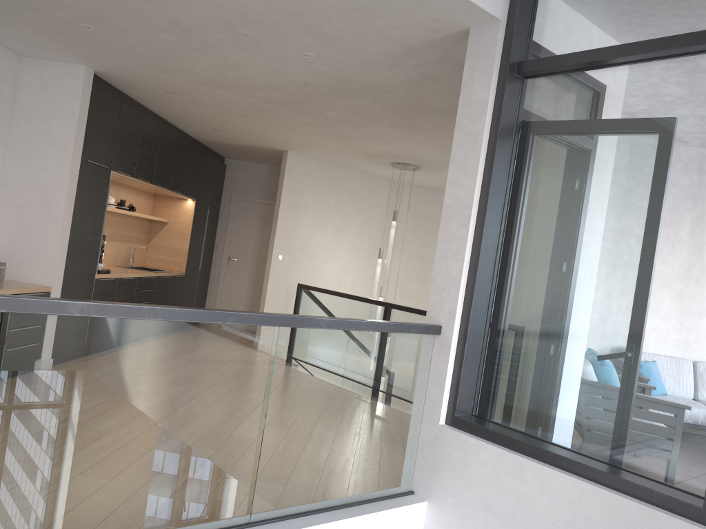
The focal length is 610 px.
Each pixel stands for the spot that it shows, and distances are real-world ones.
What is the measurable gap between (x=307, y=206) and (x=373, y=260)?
1514 millimetres

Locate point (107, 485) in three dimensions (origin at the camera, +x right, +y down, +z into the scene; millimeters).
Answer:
(-862, 777, 2144)

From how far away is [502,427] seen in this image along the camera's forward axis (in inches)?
120

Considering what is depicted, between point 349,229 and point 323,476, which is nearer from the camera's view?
point 323,476

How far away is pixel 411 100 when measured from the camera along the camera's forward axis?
487 centimetres

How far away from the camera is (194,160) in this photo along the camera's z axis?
330 inches

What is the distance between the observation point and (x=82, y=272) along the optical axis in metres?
5.80

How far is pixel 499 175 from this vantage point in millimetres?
3161

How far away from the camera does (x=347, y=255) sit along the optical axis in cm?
908

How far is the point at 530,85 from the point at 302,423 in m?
2.04

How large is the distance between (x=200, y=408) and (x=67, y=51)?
12.7ft

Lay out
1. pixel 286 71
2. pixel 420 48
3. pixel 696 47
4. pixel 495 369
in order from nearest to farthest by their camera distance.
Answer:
1. pixel 696 47
2. pixel 495 369
3. pixel 420 48
4. pixel 286 71

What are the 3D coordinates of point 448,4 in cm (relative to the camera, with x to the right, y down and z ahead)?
(48, -129, 304)

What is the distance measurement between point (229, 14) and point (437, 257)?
74.7 inches

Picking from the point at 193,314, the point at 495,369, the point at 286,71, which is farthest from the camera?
the point at 286,71

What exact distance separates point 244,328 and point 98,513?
2.70 feet

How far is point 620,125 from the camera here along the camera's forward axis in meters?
2.78

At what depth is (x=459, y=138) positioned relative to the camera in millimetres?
3255

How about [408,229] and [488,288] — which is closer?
[488,288]

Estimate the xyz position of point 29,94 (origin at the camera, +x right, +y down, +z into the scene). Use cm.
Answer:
(-283, -148, 534)

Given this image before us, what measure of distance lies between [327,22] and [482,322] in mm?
1907

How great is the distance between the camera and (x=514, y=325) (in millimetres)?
3071

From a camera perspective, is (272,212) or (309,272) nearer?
(309,272)
